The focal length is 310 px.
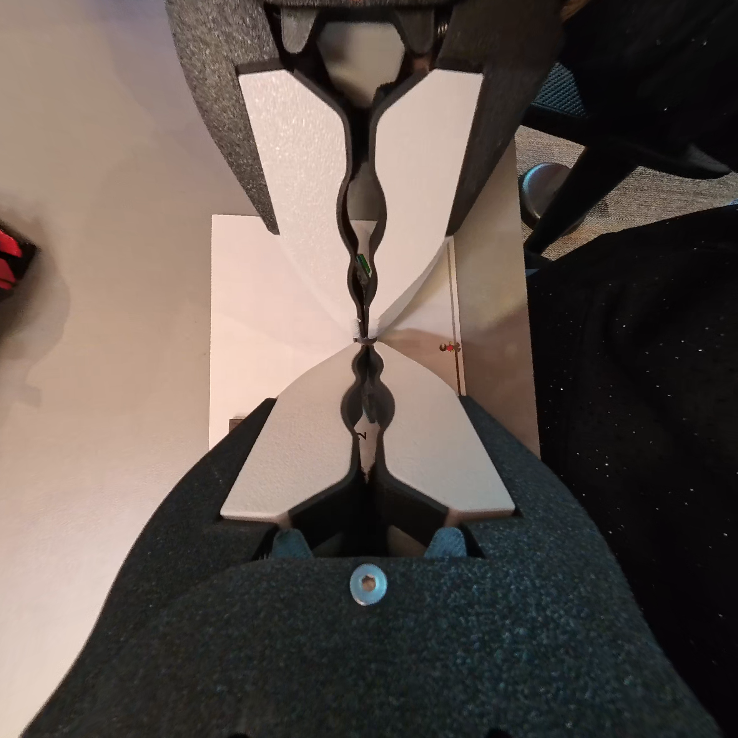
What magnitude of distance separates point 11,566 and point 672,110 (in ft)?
1.424

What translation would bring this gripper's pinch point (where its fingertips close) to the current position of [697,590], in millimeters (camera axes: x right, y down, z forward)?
(160, 116, 6)

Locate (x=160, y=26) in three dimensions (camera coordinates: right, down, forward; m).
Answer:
(-0.113, -0.186, 0.168)

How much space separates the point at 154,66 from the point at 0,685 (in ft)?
0.954

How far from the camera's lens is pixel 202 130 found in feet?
0.535

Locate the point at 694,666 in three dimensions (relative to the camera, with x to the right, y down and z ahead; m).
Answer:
(0.159, 0.145, 0.151)

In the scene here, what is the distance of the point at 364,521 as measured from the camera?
0.479 ft

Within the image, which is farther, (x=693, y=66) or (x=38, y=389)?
(x=693, y=66)

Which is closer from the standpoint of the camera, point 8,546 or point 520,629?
point 520,629

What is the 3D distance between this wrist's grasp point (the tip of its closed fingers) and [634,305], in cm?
18.2

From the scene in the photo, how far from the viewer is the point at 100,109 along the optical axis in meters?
0.158

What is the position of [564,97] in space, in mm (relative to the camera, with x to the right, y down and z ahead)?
(148, -206, 235)

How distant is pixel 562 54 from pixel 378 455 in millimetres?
286

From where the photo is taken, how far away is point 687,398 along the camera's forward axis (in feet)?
0.535

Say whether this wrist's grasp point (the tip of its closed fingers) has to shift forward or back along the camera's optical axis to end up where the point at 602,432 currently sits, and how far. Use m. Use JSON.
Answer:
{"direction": "forward", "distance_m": 0.034}

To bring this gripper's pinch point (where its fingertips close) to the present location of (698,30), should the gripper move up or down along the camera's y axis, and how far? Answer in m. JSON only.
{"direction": "up", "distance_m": 0.164}

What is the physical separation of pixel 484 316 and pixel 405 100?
111mm

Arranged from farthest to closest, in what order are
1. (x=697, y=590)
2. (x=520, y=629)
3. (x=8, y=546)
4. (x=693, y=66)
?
(x=693, y=66), (x=697, y=590), (x=8, y=546), (x=520, y=629)

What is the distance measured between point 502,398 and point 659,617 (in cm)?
13.6

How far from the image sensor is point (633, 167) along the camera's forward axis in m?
0.298

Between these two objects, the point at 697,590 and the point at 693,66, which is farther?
the point at 693,66

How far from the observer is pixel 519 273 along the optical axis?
175mm

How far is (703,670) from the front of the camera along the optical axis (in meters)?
0.149

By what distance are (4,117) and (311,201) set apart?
18.2 centimetres

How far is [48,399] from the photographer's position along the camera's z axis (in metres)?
0.138

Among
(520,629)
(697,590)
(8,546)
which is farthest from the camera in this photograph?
(697,590)

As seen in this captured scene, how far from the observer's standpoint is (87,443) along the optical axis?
13.8 centimetres
